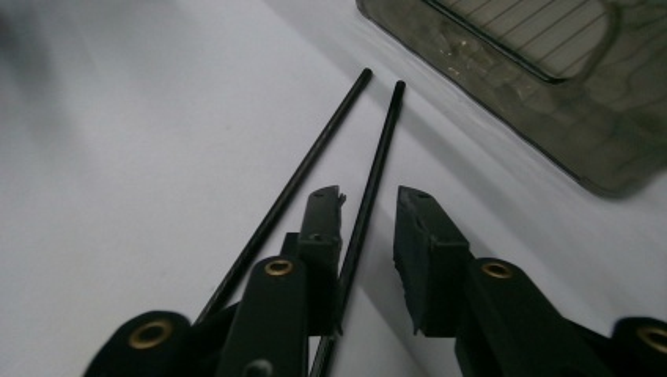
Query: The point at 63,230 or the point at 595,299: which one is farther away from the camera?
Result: the point at 63,230
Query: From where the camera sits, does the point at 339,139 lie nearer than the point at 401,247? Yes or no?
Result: no
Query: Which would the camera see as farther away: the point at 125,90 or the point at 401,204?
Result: the point at 125,90
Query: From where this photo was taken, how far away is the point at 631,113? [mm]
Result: 91 mm
